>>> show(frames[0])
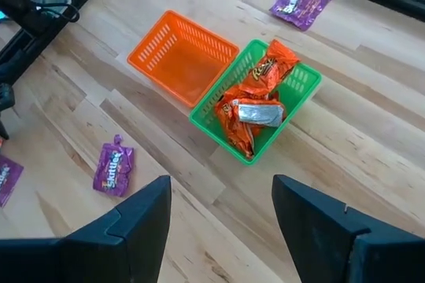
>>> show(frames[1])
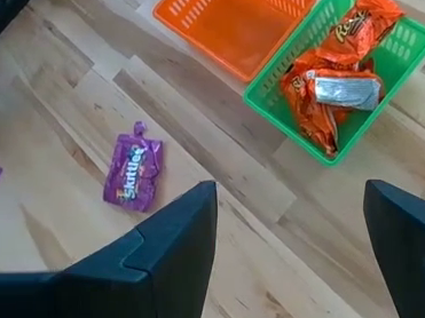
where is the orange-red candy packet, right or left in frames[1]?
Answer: right
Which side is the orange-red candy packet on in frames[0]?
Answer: right
